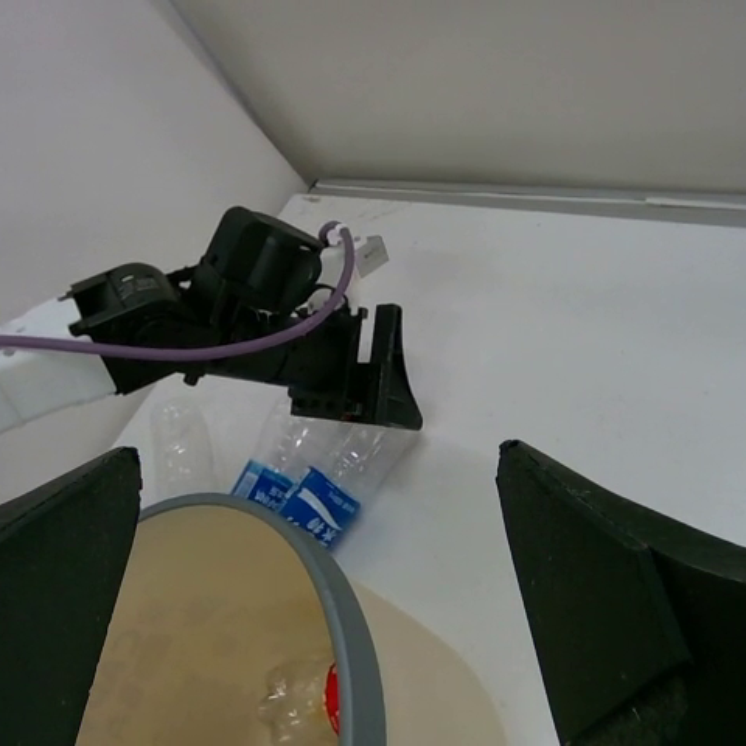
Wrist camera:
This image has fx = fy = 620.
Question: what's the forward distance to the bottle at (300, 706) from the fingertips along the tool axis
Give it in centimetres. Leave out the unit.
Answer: 2.3

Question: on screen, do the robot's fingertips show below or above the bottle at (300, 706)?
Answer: Above

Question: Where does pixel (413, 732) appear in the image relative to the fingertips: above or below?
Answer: Below

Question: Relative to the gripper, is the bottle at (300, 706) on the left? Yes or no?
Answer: Yes

